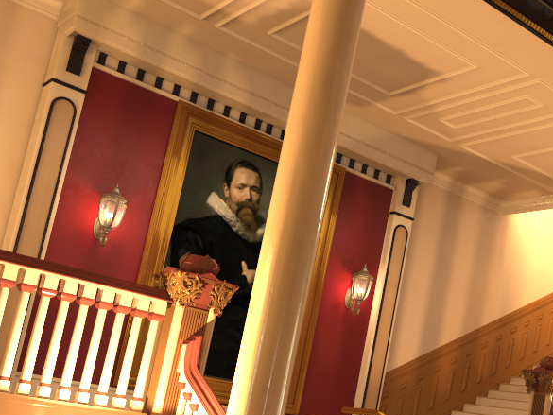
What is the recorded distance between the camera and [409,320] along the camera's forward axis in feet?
40.2

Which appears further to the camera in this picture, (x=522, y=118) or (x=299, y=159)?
(x=522, y=118)

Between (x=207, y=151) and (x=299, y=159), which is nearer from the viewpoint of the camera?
(x=299, y=159)

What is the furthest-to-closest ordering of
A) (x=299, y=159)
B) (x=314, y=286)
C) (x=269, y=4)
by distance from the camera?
(x=314, y=286) > (x=269, y=4) > (x=299, y=159)

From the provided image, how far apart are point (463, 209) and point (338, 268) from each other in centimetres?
286

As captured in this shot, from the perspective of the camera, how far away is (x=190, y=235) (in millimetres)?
10256

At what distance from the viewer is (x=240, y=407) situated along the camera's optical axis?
16.3 feet

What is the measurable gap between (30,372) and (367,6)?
4.83 metres

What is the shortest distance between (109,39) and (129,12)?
39 centimetres

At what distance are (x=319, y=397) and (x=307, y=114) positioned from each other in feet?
21.1

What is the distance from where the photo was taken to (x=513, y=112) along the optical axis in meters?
9.95

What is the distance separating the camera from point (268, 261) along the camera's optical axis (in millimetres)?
5188

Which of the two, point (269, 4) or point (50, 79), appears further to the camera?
point (50, 79)

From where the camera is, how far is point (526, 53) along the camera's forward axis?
8.53 meters

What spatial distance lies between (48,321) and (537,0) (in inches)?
235

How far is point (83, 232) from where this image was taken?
31.6 ft

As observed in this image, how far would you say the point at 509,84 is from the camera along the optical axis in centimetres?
930

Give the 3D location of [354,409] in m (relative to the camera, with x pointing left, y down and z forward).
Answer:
(-0.77, 1.96, 7.85)

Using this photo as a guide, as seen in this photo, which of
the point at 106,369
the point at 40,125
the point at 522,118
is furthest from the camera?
the point at 522,118

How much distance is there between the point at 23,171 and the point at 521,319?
326 inches

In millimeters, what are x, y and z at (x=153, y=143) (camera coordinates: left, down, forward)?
(1412, -728, 10166)

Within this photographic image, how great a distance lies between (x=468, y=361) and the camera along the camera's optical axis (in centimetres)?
1281

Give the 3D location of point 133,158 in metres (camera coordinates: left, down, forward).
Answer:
(1.61, -0.54, 10.02)
